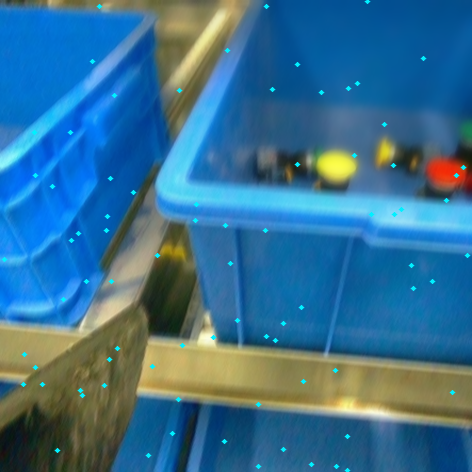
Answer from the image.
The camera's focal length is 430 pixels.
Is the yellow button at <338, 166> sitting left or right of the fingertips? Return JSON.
{"answer": "right"}

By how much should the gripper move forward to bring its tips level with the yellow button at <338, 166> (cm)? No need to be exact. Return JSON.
{"answer_cm": 34}

